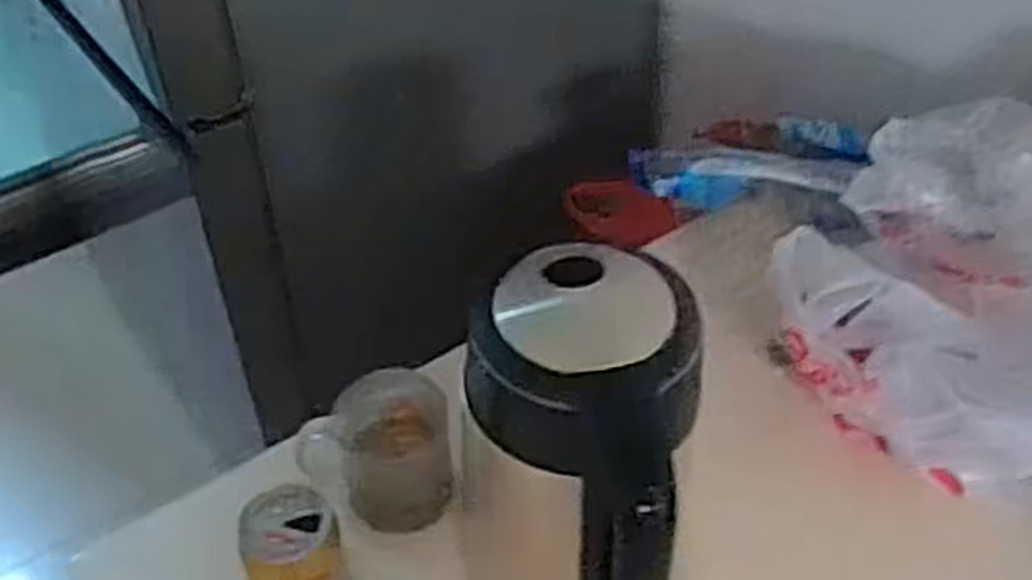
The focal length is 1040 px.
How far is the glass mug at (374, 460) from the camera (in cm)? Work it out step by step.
Edges: (387, 367), (386, 533)
Real size ≈ 11.9 cm
Size in the image = √((387 - 386)² + (533 - 367)²) = 166 px
Depth = focal length · real size / size in the image = 1040 · 11.9 / 166 = 74.6 cm
